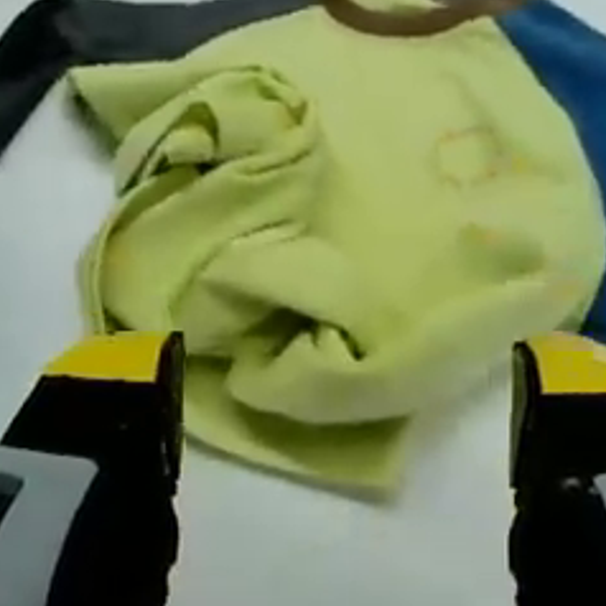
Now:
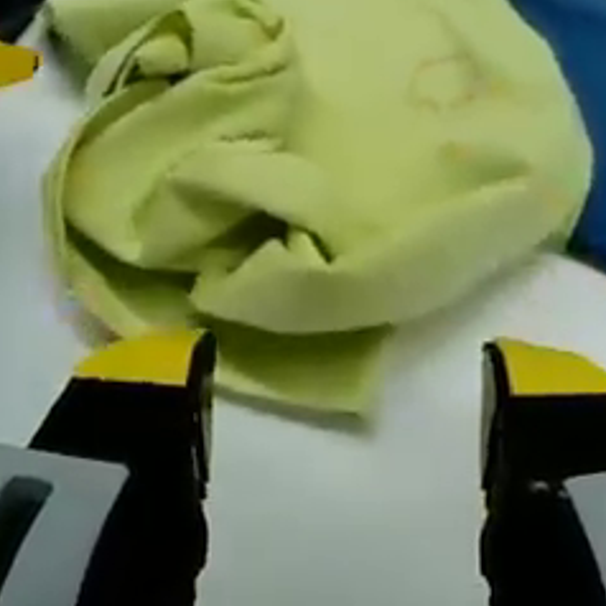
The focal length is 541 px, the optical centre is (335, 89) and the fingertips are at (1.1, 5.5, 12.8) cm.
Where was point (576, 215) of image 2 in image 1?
[592, 294]
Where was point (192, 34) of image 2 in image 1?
[217, 125]
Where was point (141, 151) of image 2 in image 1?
[175, 236]
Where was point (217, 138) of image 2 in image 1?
[246, 232]
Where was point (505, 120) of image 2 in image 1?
[525, 197]
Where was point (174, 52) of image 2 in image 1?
[200, 143]
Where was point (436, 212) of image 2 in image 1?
[458, 308]
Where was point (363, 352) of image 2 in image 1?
[389, 437]
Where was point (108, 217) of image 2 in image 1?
[145, 307]
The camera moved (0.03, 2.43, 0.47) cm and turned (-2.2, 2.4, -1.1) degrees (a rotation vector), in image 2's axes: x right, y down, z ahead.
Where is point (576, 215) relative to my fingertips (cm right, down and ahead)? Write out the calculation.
In image 1: (592, 294)
Lens distortion: too large to triangulate
Depth ≈ 16.2 cm
Right of the camera ≈ 7.9 cm
Down from the camera ≈ 4.1 cm
Offset = (right, down, depth) - fingertips = (7.9, 4.1, 16.2) - (1.1, 5.5, 12.8) = (6.8, -1.4, 3.4) cm
Between the fingers? no
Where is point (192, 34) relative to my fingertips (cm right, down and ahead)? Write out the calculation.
In image 1: (217, 125)
Lens distortion: small
Corrected for the turn = (217, 125) rotated by (2.2, -2.4, 1.1) degrees = (193, 102)
Disparity in y = 102 - 34 = 68 px
Pixels from centre = 102 - 89 = 13 px
Depth = (focal length · move down - pixels from centre · move ahead) / disparity = (541 · 2.43 - 13 · 0.47) / 68 = (1314.63 - 6.11) / 68 = 1308.52 / 68 = 19.2 cm
Right of the camera ≈ -5.2 cm
Down from the camera ≈ -2.0 cm
Offset = (right, down, depth) - fingertips = (-5.2, -2.0, 19.2) - (1.1, 5.5, 12.8) = (-6.3, -7.5, 6.4) cm
Between the fingers? no
